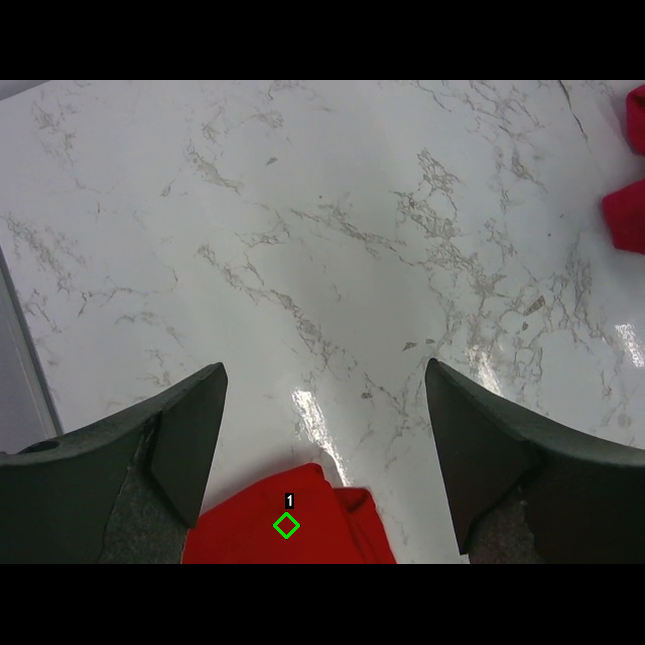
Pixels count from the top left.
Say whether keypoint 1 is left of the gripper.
yes

